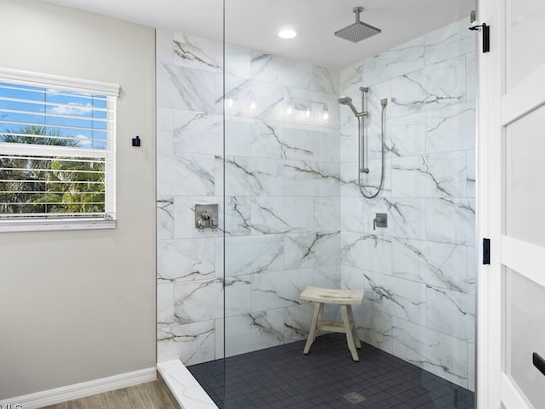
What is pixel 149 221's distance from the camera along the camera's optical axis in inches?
108

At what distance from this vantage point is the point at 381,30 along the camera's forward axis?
5.27ft

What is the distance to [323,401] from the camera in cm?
166

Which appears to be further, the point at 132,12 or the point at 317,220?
the point at 132,12

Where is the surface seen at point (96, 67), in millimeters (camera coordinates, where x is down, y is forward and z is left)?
(-905, 2565, 1163)

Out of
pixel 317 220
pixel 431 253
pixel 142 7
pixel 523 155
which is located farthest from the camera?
pixel 142 7

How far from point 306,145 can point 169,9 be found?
141 centimetres

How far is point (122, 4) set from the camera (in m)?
2.42

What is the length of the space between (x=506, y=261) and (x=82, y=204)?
2404mm

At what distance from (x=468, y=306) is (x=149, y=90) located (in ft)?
7.80

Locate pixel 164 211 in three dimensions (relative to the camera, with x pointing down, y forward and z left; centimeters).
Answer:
(5, 279, 78)

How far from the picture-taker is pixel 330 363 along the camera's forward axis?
1682 mm

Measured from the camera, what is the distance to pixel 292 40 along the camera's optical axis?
1.85 metres

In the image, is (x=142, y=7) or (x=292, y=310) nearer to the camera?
(x=292, y=310)

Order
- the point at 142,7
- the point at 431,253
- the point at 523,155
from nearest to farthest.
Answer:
the point at 523,155 < the point at 431,253 < the point at 142,7

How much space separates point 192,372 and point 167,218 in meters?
1.10

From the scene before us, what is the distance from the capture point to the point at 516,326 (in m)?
1.15

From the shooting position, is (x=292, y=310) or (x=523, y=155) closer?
(x=523, y=155)

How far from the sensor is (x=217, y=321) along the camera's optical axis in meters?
2.90

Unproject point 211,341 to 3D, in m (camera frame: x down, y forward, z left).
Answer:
(1.04, 2.92, 0.46)

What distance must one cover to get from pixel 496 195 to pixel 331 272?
753 millimetres

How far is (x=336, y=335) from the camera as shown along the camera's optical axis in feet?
5.57

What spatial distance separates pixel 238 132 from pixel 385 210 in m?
0.86
